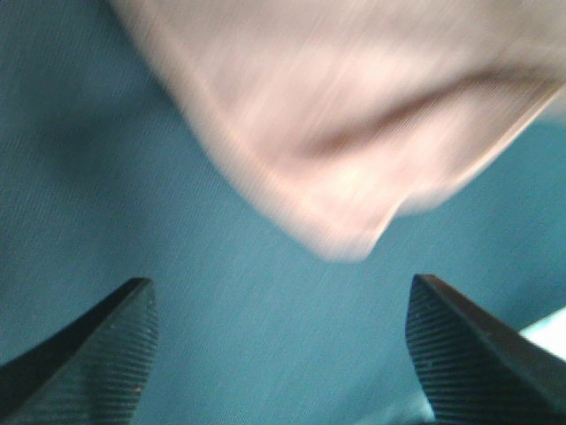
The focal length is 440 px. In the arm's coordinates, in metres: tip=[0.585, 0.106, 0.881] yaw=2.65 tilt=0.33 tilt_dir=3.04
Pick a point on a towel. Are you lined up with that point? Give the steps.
Towel: pixel (354, 114)
Where the gripper would land: (202, 189)
Offset right in the picture: about 0.096 m
Offset up in the picture: about 0.043 m
Picture right, in the arm's axes = (cos(yaw), sin(yaw)) = (cos(2.65), sin(2.65)) = (-0.882, 0.472)
Picture up, in the arm's axes = (-sin(yaw), cos(yaw)) = (-0.472, -0.882)
Move = offset right * picture right + offset up * picture up = 0.096 * (-0.882, 0.472) + 0.043 * (-0.472, -0.882) = (-0.105, 0.007) m
Goal = tip + move = (0.585, 0.106) + (-0.105, 0.007) = (0.480, 0.113) m
Distance to move = sqrt((-0.105)^2 + 0.007^2) = 0.105 m
Lined up (within 0.02 m)? 0.105 >= 0.02, so no
